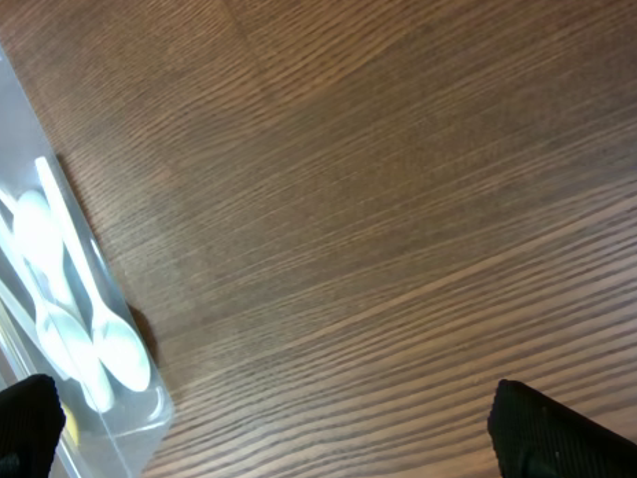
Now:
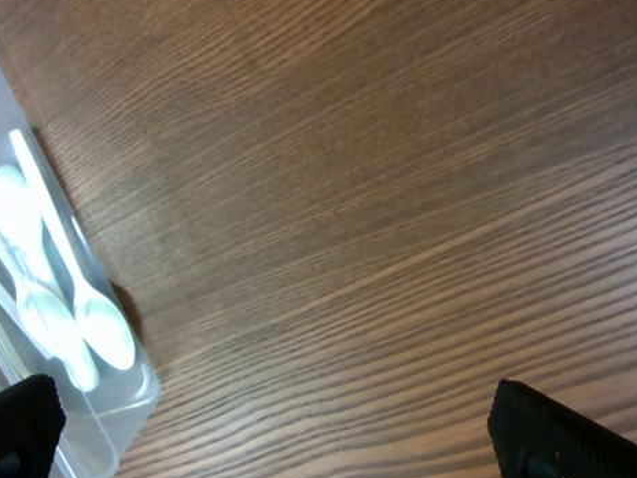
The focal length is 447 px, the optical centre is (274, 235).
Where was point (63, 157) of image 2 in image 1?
[86, 183]
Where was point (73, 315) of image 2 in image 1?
[91, 337]
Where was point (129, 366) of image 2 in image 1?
[144, 388]
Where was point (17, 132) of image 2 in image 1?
[42, 159]
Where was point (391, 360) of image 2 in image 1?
[405, 387]
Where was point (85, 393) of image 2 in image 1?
[101, 414]
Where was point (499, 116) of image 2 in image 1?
[510, 149]
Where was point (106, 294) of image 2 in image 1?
[123, 317]
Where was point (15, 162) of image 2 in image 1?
[39, 188]
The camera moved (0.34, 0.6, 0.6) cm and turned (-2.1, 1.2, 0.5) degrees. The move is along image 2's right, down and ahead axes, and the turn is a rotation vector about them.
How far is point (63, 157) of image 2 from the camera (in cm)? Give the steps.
In image 1: (86, 183)
Lens distortion: small
Without the rotation = (86, 183) rotated by (2.1, -1.2, -0.5) degrees = (73, 167)
Disparity in x = 73 − 63 = 10 px
Pixels from centre = 73 − 274 = -201 px
Depth = (focal length × move right − pixels from centre × move ahead) / disparity = (447 × 0.34 − (-201) × 0.6) / 10 = (151.98 − (-120.6)) / 10 = 272.58 / 10 = 27.3 cm
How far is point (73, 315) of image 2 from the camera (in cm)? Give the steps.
In image 1: (91, 337)
Lens distortion: small
Without the rotation = (91, 337) rotated by (2.1, -1.2, -0.5) degrees = (82, 322)
Disparity in x = 82 − 73 = 9 px, too small to triangulate
Estimated depth ≈ 30.0 cm
